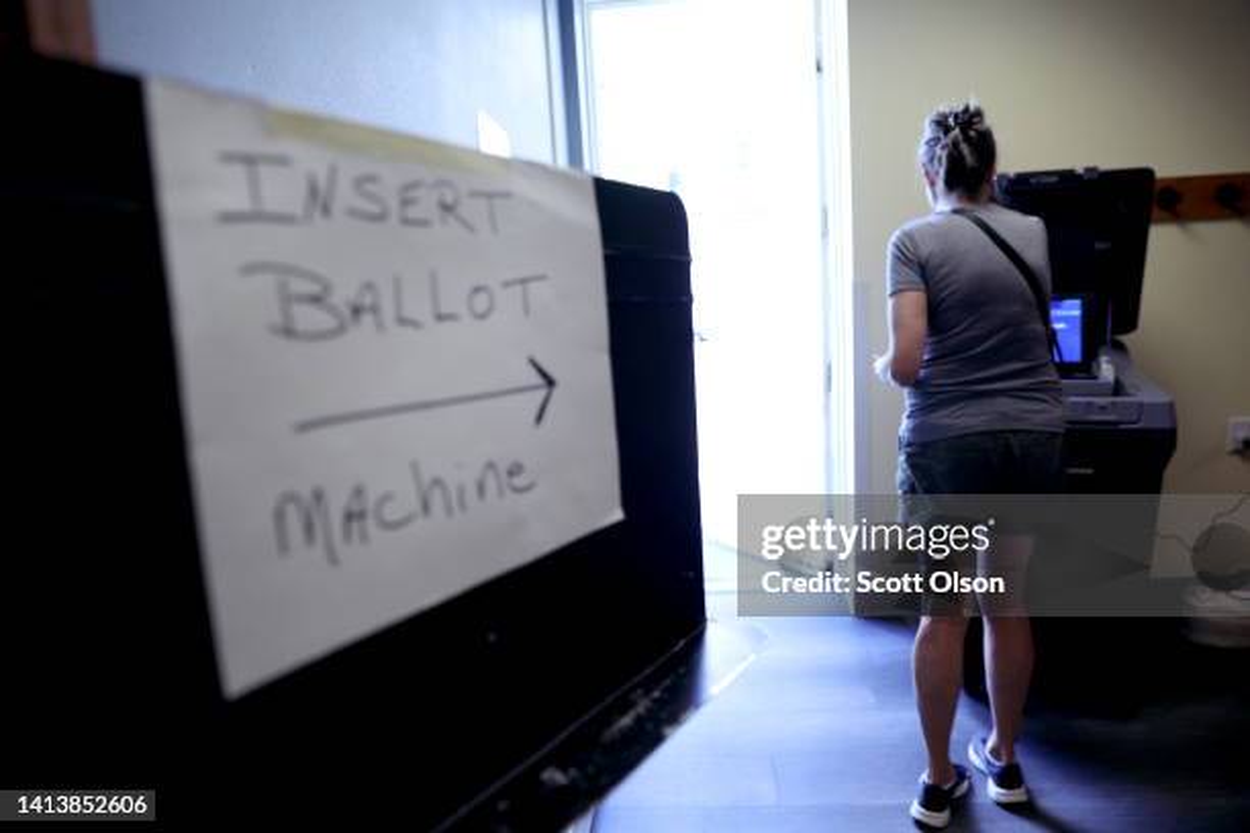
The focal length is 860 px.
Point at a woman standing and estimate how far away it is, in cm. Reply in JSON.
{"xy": [969, 421], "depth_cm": 199.1}
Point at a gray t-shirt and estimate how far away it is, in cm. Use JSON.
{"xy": [977, 327], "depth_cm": 196.7}
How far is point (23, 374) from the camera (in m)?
0.640
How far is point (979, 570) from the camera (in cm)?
207.8
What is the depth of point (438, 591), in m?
0.802
